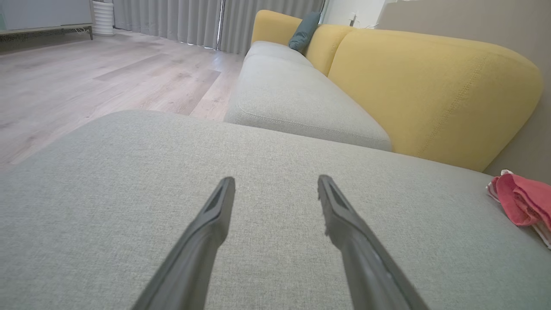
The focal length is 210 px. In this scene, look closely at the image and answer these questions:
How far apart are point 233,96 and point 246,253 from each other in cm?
66.8

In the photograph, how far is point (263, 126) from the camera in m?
0.616

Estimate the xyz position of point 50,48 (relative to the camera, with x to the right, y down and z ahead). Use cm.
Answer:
(-199.6, -102.1, 172.7)

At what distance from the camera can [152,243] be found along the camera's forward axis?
19.1 cm

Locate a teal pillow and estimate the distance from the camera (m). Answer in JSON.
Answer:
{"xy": [304, 31], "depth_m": 2.198}

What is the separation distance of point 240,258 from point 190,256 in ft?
0.485

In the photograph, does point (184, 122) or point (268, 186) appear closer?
point (268, 186)

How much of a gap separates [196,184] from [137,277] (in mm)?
116

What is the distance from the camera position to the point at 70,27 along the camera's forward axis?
6.493 ft

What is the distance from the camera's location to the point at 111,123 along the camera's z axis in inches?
14.08

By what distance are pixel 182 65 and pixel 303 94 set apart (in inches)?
75.24

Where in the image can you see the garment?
(523, 202)

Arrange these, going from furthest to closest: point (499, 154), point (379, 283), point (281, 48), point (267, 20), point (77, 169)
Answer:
point (267, 20)
point (281, 48)
point (499, 154)
point (77, 169)
point (379, 283)

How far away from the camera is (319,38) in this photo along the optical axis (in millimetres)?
1898

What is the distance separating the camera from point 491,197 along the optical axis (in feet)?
1.342

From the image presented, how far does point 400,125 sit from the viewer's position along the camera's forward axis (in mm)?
740

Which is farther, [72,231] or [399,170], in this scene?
[399,170]

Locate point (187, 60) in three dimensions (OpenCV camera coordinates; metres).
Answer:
(-1.007, -1.189, 2.384)

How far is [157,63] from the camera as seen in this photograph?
2.018 metres
